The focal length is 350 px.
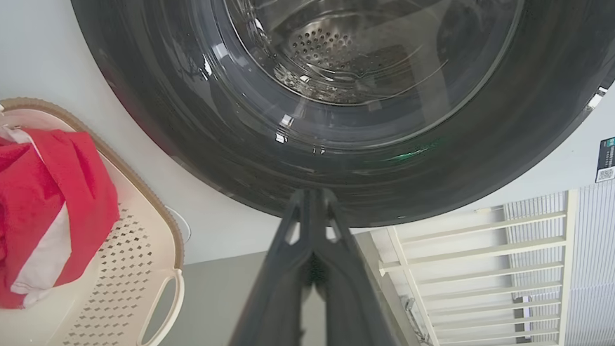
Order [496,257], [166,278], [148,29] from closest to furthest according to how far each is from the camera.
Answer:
1. [148,29]
2. [166,278]
3. [496,257]

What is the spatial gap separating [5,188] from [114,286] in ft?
0.72

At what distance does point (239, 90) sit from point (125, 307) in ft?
1.05

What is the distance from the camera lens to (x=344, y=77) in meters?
0.39

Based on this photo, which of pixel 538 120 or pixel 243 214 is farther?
pixel 243 214

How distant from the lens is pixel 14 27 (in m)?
0.35

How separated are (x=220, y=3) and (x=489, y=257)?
178.5cm

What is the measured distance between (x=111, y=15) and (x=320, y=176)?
0.27 meters

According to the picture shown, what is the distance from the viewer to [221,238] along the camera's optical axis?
54.8 centimetres

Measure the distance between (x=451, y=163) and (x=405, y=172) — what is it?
1.96 inches

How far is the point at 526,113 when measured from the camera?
323mm

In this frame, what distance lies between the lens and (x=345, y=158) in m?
0.39

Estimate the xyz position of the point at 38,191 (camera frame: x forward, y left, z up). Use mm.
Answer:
(334, 264, -18)

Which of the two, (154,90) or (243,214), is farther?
(243,214)

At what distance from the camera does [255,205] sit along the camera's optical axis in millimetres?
429

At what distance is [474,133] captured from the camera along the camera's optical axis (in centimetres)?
34.9

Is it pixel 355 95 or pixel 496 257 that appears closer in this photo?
pixel 355 95

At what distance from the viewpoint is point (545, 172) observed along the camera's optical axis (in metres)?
0.40

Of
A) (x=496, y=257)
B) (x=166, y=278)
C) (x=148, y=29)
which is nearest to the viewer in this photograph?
(x=148, y=29)

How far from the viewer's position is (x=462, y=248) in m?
1.71

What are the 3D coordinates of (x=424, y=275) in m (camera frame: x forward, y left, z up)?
(1.838, -0.612, -0.535)

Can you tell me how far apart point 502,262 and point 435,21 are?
67.94 inches

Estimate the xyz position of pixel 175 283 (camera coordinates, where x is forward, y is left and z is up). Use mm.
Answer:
(490, 184, -153)
